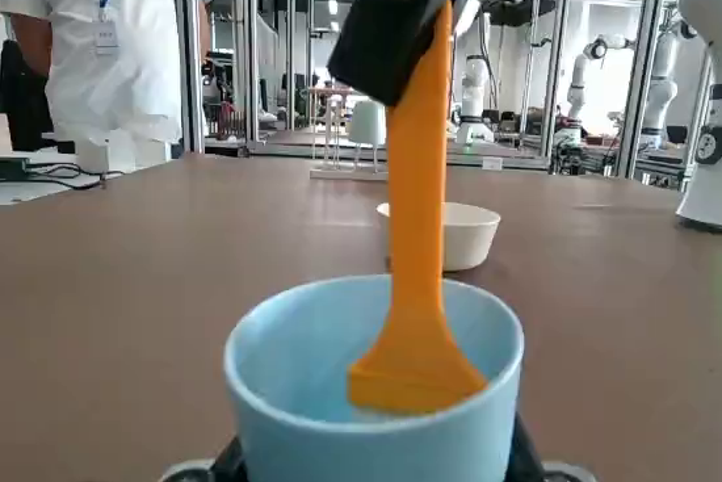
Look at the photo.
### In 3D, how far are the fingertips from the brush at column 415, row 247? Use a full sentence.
The gap from the gripper tips to the brush at column 415, row 247 is around 2.4 inches.

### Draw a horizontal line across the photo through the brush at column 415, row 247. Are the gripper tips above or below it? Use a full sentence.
The gripper tips appear below the brush at column 415, row 247 in the photo.

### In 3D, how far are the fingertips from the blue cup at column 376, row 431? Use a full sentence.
The gap from the gripper tips to the blue cup at column 376, row 431 is around 2.7 inches.

